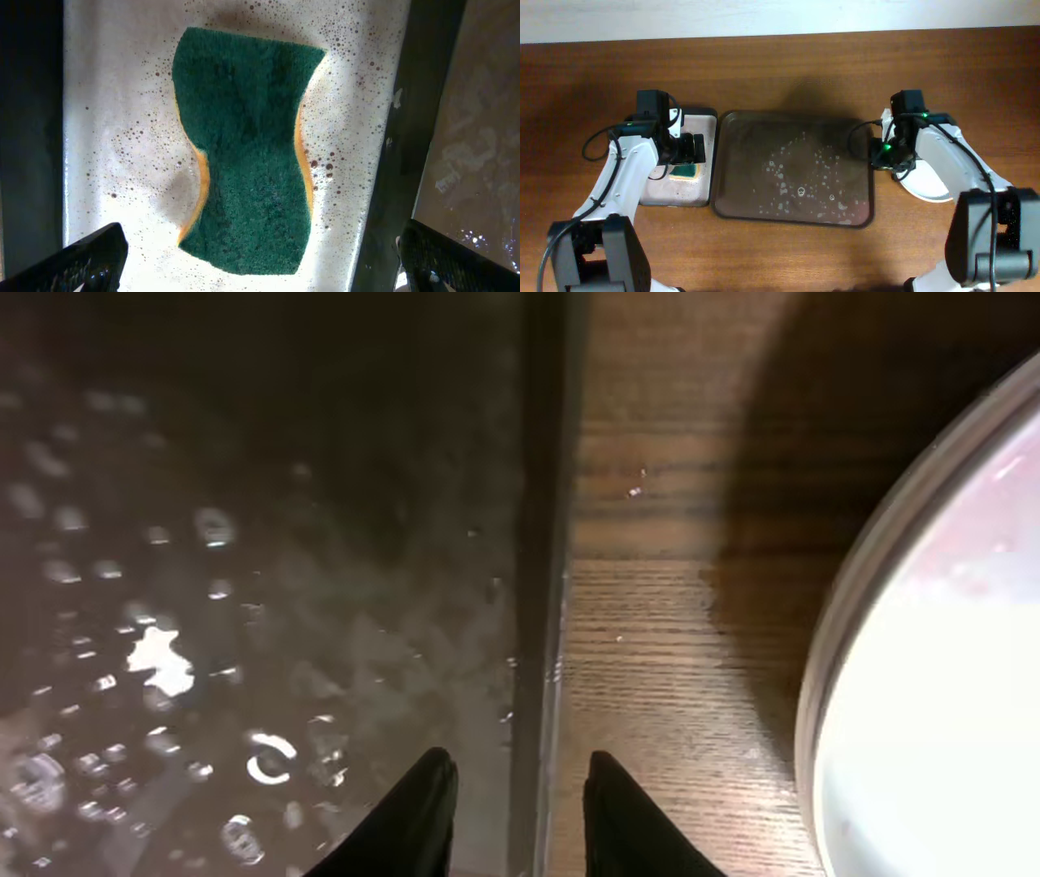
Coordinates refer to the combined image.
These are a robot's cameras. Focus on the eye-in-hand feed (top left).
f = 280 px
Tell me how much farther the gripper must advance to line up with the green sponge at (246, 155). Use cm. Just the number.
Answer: 4.0
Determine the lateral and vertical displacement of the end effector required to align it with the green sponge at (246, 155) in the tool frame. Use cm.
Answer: left 0.7, up 1.0
